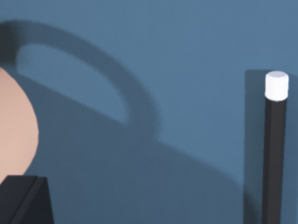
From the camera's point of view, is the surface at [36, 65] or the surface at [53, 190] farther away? surface at [53, 190]
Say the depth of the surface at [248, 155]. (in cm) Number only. 22.9
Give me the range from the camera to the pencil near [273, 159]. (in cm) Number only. 21.7
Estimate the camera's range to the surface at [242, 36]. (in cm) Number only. 20.1
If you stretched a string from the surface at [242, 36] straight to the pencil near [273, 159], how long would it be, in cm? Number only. 6.5
